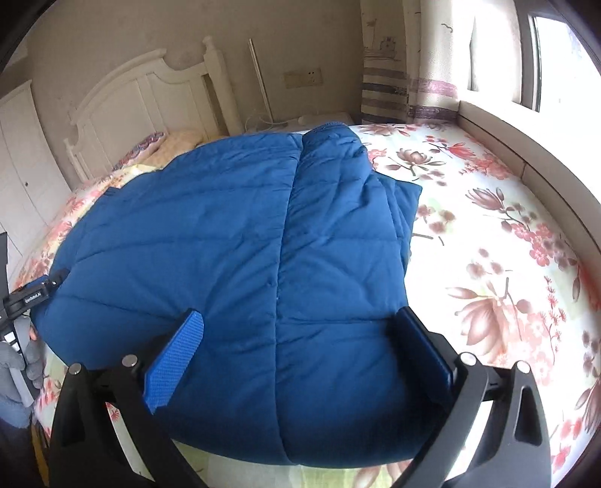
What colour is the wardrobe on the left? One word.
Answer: White
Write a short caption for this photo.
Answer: A gripper holds a folded, padded item over a floral bed beside a window.
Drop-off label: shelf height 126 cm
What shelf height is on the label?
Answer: The label gives a shelf height of 126 cm.
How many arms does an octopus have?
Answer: An octopus has eight arms.
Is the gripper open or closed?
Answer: Open, around the padded item
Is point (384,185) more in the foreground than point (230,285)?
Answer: no
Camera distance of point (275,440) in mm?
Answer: 75mm
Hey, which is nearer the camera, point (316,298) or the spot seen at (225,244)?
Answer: point (316,298)
